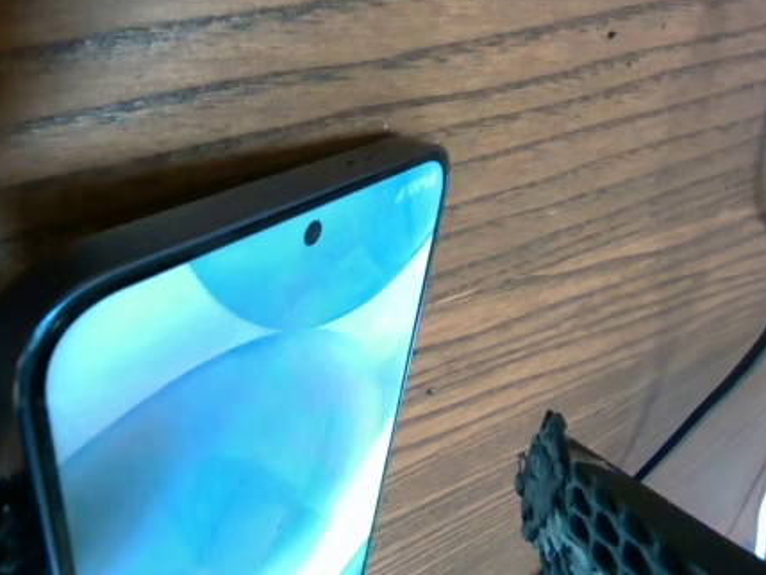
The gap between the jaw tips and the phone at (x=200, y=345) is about 0.035 meters.
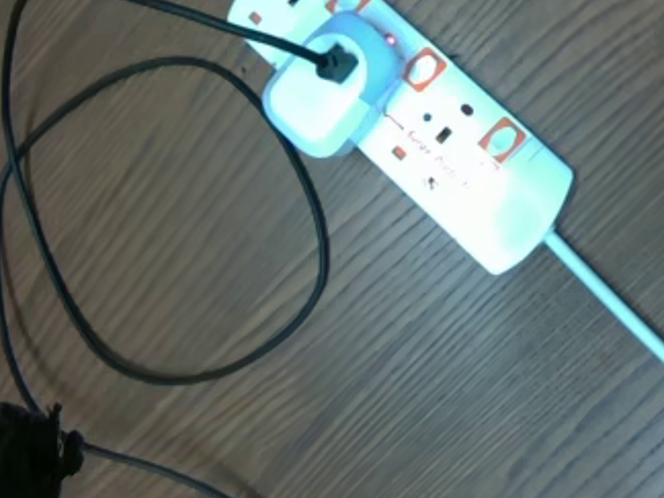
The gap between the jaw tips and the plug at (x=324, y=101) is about 0.240 meters.
